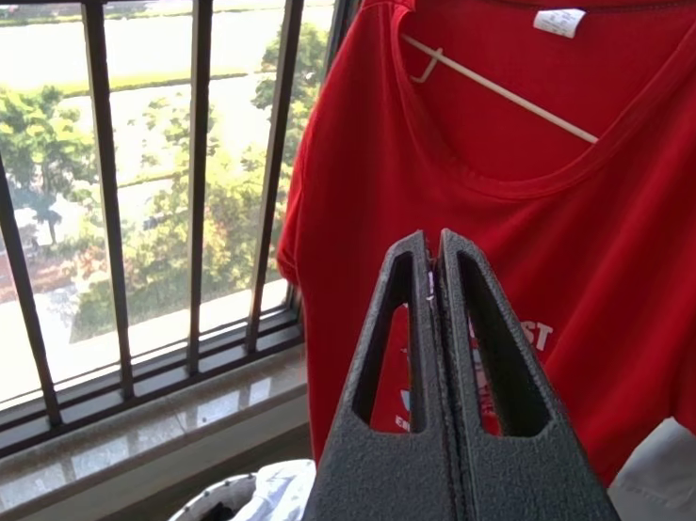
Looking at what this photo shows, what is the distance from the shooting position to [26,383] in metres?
1.188

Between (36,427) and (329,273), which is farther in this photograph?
(36,427)

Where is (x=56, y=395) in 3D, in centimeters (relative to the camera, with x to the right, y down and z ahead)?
(-57.8, 26.9, 124.2)

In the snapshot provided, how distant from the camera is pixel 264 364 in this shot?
4.960 feet

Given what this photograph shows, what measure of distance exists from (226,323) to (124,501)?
439mm

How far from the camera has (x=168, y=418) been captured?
4.471 ft

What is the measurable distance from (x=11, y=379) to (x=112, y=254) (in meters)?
0.330

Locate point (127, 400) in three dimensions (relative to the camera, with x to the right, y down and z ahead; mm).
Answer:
(-460, 292, 1299)

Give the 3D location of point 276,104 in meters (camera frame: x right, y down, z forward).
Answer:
(-0.127, -0.274, 1.105)

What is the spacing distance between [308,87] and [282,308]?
58.2 cm

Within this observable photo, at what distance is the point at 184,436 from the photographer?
1337mm

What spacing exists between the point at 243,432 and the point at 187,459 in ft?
0.452

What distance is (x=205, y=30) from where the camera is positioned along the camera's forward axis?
3.027ft

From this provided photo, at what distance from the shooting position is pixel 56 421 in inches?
48.64

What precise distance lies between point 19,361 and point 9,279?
197mm

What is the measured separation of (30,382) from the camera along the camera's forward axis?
1.191m

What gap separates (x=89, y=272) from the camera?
1.109m

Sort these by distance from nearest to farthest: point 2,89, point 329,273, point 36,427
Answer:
point 329,273, point 2,89, point 36,427

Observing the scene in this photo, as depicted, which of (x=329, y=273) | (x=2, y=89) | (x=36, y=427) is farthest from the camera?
(x=36, y=427)

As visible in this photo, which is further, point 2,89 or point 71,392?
point 71,392

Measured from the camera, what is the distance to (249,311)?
1.412 meters

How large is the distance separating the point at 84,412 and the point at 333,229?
0.974m
